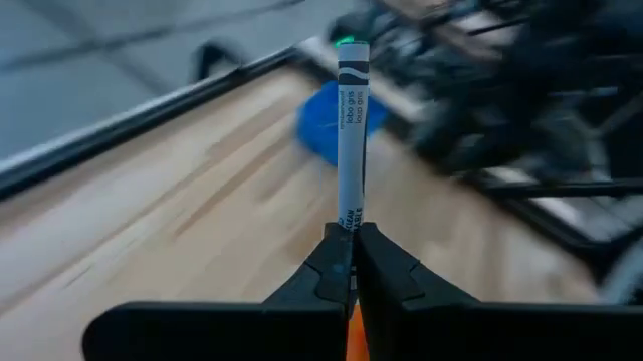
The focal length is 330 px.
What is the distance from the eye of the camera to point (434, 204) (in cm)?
56.3

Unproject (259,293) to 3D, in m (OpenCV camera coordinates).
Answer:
(-0.068, 0.117, 0.345)

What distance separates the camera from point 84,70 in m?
1.624

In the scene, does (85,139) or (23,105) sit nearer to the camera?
(85,139)

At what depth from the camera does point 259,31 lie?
2595 mm

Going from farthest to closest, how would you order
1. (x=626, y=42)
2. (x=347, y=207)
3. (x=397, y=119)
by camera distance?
(x=397, y=119) → (x=626, y=42) → (x=347, y=207)

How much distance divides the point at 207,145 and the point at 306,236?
0.189 m

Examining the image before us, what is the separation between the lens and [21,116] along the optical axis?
132.5 centimetres

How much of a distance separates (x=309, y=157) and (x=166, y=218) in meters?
0.234

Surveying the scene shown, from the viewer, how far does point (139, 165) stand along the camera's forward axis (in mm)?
391

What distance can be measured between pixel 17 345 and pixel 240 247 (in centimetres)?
19.3

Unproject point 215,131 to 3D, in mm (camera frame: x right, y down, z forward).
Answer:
(-159, -76, 479)

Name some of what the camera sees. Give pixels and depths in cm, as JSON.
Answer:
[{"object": "grey crayon", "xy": [351, 140], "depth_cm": 9.3}]

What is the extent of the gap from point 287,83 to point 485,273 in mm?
485

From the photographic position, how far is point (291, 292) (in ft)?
0.201

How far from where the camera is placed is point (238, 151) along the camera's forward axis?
46.9 centimetres

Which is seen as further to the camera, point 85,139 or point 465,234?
point 465,234

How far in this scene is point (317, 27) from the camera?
122.58 inches
